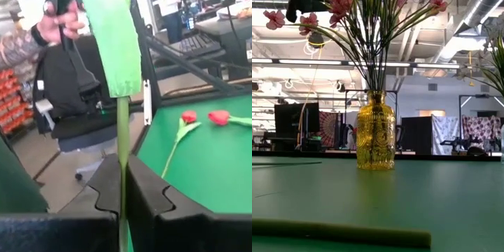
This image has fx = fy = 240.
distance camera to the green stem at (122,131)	0.10 metres
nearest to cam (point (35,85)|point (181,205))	point (181,205)
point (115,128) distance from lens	1.60 metres
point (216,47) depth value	1.03 metres
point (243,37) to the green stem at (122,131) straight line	1.06 metres
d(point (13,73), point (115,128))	3.11 metres
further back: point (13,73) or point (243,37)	point (13,73)
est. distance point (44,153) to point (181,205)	3.10 metres
